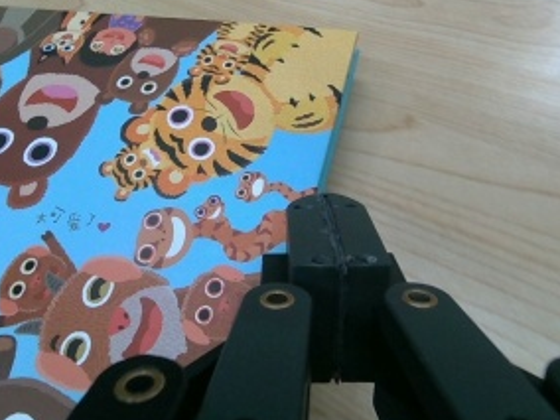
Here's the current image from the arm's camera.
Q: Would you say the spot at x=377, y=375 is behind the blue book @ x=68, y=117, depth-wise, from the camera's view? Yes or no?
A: no
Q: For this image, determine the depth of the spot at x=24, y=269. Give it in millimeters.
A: about 103 millimeters
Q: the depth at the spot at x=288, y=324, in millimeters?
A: about 64 millimeters
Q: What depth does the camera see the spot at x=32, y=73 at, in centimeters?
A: about 15.9 centimeters
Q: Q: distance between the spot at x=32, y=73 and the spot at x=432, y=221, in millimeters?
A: about 151 millimeters
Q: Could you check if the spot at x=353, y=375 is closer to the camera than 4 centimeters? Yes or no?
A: no
